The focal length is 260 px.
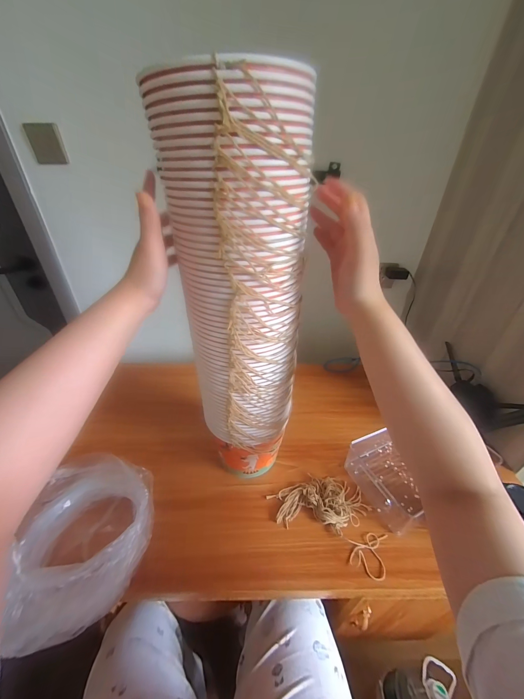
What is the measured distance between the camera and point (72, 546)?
418 mm

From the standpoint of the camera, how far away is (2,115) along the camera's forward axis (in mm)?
661

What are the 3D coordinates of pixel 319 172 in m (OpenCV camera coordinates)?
(0.166, -0.511, 0.757)

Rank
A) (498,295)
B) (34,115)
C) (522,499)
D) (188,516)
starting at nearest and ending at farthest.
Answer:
1. (522,499)
2. (188,516)
3. (498,295)
4. (34,115)

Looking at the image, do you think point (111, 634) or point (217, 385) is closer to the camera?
point (217, 385)

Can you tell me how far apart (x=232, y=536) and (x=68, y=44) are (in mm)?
1208

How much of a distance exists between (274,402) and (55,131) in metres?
0.897

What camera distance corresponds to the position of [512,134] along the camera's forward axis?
22.50 inches

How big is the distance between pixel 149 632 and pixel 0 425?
58.3cm

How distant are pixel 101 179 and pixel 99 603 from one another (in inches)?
39.00

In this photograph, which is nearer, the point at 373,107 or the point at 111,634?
the point at 111,634

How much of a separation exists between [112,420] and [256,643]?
1.769 feet

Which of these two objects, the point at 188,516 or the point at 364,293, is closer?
the point at 364,293

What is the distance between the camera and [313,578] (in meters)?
0.423

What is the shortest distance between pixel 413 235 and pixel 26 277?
1.299m

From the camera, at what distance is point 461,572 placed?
26.1 cm

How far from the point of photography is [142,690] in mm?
446

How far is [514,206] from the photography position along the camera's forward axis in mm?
571

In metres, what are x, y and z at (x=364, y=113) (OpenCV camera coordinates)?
(0.249, -0.571, 0.636)

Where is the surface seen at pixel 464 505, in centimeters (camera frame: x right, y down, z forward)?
(20.9, 16.1, 27.0)

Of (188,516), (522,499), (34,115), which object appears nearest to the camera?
(522,499)

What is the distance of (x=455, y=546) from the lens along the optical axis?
270 millimetres

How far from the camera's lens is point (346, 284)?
0.299m
